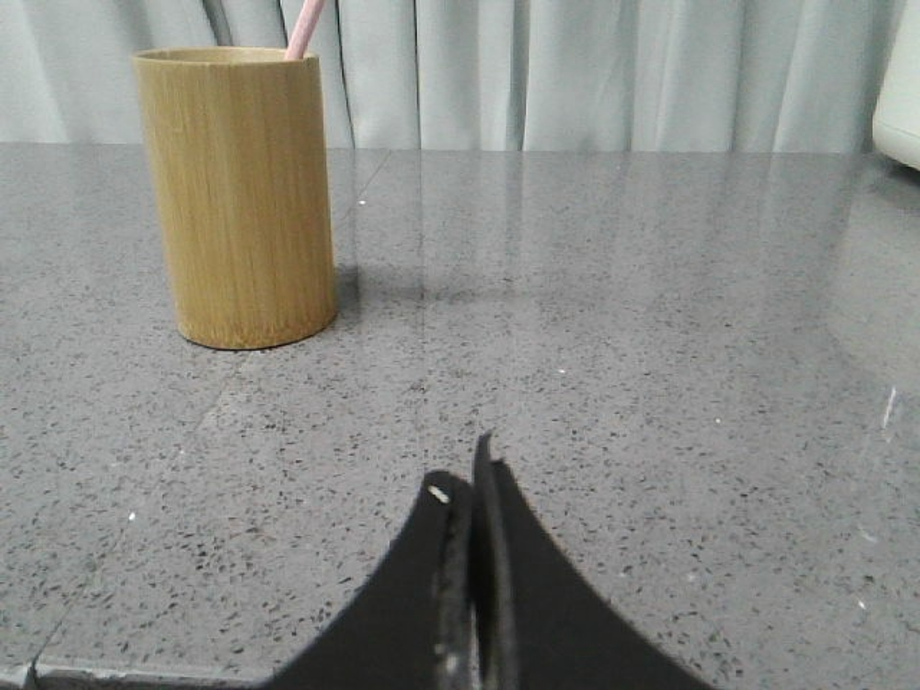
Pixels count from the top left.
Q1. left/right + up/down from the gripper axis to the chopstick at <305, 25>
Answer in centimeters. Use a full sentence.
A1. Aligning the claw with the chopstick at <305, 25> in the end effector's frame takes 6.9 centimeters to the left and 8.5 centimeters up.

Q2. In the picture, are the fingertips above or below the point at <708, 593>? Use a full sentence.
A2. The fingertips appear above the point at <708, 593> in the picture.

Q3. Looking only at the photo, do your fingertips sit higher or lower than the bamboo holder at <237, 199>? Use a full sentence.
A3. The fingertips are lower in the photo.

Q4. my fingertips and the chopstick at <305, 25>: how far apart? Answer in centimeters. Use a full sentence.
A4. The gap from the gripper tips to the chopstick at <305, 25> is around 25.7 centimeters.

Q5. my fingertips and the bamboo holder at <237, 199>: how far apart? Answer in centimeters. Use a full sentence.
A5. The gap from the gripper tips to the bamboo holder at <237, 199> is around 23.5 centimeters.

